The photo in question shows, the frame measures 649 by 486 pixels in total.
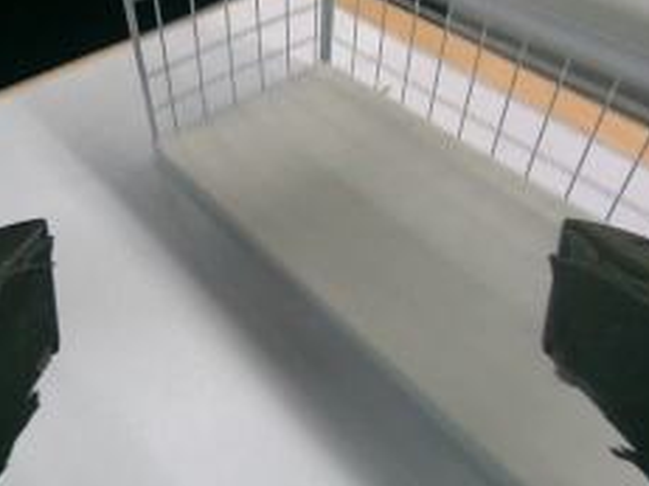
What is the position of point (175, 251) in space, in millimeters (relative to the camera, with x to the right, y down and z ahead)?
(-88, 5, 353)

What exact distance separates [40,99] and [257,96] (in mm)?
174

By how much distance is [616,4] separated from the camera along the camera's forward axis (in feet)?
0.444

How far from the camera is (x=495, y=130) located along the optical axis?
41.8 centimetres

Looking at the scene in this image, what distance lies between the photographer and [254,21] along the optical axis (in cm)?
52.3

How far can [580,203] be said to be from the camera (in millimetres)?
383

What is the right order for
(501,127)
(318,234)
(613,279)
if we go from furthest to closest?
(501,127), (318,234), (613,279)

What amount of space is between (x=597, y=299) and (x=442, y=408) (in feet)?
0.651

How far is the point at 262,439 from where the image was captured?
0.281 meters

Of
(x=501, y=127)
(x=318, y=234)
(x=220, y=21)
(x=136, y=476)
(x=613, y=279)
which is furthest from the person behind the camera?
(x=220, y=21)

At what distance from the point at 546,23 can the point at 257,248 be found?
0.220m

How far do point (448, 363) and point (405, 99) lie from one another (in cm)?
22.5

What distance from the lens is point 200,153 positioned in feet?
1.281

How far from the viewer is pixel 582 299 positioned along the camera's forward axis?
0.303 ft

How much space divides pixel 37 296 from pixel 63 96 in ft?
1.381

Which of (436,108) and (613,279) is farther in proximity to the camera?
(436,108)

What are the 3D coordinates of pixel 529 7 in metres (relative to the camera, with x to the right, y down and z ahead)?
(0.048, -0.056, 0.149)

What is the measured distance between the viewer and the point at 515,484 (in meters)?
0.260

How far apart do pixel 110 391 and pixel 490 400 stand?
17.7 centimetres

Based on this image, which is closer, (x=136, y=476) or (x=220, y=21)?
(x=136, y=476)

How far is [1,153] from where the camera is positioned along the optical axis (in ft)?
1.334

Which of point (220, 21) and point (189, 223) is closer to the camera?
point (189, 223)

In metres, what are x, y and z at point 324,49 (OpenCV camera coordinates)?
(-0.001, -0.150, 0.469)
